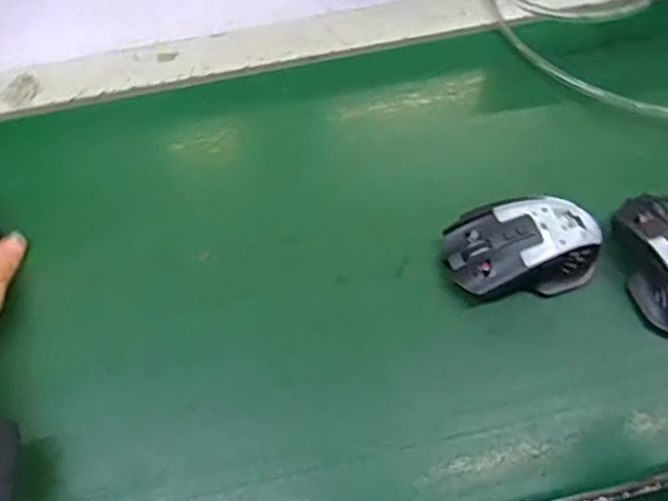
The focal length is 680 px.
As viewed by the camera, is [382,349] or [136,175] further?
[136,175]

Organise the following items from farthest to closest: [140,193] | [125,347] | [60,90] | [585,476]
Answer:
[60,90] → [140,193] → [125,347] → [585,476]

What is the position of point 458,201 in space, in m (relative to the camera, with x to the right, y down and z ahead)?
(0.097, -0.038, 0.525)

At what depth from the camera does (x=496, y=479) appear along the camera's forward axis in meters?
0.43

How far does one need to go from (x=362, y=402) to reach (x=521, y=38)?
1.188 ft

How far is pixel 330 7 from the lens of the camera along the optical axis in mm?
637

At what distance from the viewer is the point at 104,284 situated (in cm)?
51.1

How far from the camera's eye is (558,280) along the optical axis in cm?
48.5

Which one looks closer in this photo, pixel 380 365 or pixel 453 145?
pixel 380 365

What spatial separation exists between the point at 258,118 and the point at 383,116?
0.347 ft

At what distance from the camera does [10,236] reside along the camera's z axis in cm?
51.5

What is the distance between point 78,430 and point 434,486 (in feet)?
0.78

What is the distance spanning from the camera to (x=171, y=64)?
60.8 cm

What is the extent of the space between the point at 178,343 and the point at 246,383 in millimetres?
61

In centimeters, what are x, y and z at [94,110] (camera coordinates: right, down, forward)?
(-20.7, -12.1, 58.7)

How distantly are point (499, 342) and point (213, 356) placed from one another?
0.20 meters

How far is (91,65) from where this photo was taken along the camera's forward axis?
614mm

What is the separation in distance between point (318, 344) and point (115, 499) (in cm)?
16.4

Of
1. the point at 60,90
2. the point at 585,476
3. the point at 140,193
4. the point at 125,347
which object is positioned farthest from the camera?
the point at 60,90

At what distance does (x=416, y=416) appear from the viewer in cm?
44.6

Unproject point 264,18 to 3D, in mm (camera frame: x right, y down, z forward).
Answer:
(-66, -219, 640)

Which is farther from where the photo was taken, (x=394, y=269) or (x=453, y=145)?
(x=453, y=145)

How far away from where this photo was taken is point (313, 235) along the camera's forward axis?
51.5cm
